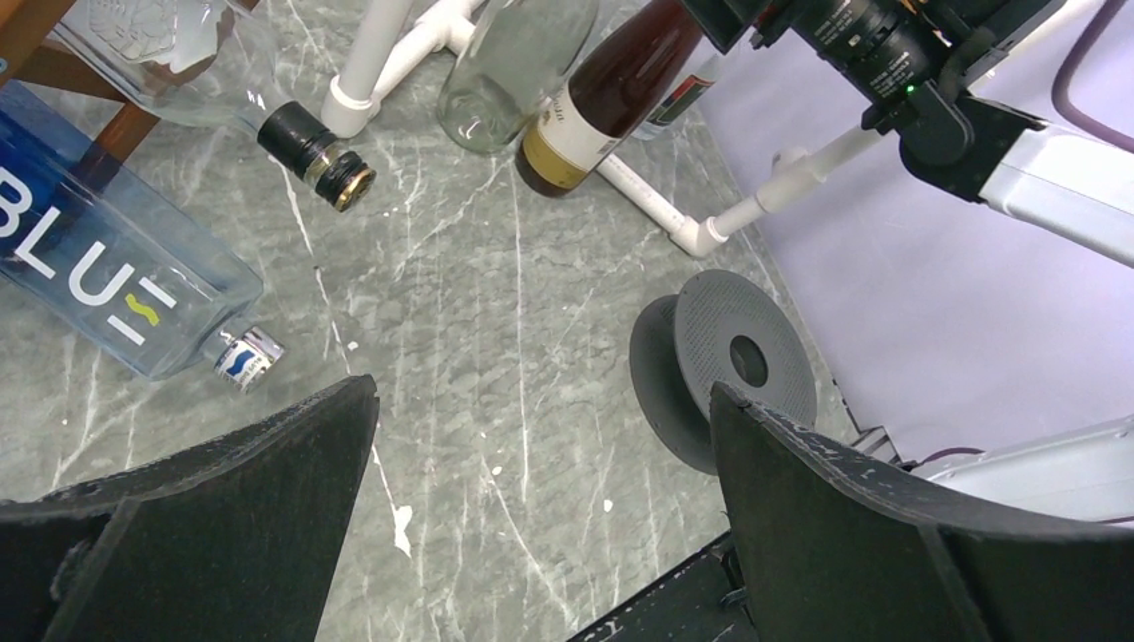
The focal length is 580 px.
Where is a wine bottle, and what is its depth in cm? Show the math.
Position in the image: (530, 36)
Opposite edges: (471, 42), (557, 88)
Apparent size = √((557 − 471)² + (88 − 42)²) = 98 px
Real size ≈ 8.3 cm
Depth = focal length × real size / apparent size = 580 × 8.3 / 98 = 49.1 cm
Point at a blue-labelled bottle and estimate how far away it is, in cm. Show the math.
Position in the image: (115, 260)
Opposite edges: (66, 318), (162, 196)
Apparent size = √((162 − 66)² + (318 − 196)²) = 155 px
Real size ≈ 7.6 cm
Depth = focal length × real size / apparent size = 580 × 7.6 / 155 = 28.4 cm
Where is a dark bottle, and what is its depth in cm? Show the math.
Position in the image: (607, 96)
Opposite edges: (578, 69), (638, 125)
Apparent size = √((638 − 578)² + (125 − 69)²) = 82 px
Real size ≈ 7.0 cm
Depth = focal length × real size / apparent size = 580 × 7.0 / 82 = 49.5 cm
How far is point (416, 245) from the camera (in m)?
0.48
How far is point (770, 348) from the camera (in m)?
0.59
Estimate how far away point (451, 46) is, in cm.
58.3
